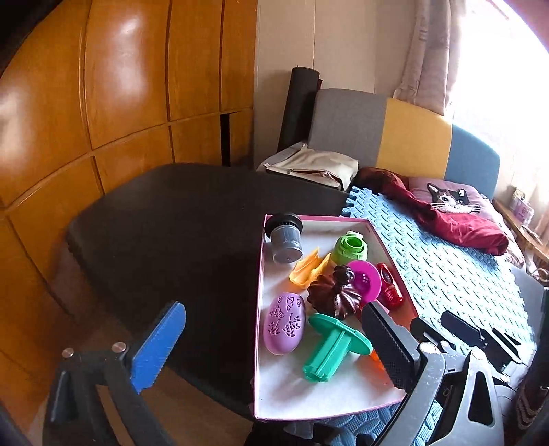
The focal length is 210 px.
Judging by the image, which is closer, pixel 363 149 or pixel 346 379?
pixel 346 379

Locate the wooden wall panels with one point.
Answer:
(113, 85)

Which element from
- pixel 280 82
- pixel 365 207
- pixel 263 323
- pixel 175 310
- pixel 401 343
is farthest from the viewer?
pixel 280 82

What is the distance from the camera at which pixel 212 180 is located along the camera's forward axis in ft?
1.916

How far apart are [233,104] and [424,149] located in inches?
43.69

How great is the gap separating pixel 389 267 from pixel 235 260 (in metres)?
0.234

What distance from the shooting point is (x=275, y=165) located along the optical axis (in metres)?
0.743

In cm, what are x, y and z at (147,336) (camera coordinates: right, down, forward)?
(-5.3, 4.1, 7.1)

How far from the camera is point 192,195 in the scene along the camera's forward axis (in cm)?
50.8

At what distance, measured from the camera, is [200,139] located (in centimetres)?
96.7

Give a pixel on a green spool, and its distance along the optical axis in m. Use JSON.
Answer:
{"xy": [329, 347], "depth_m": 0.171}

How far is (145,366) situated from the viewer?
0.201 ft

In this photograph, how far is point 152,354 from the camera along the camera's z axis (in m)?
0.068

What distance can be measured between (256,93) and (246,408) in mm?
1613

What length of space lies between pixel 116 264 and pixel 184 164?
0.538 metres

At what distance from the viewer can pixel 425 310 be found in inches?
9.21

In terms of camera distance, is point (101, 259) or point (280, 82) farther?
point (280, 82)

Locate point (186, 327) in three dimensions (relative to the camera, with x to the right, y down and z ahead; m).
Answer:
(-0.105, 0.106, 0.224)

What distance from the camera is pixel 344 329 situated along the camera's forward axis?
7.13 inches
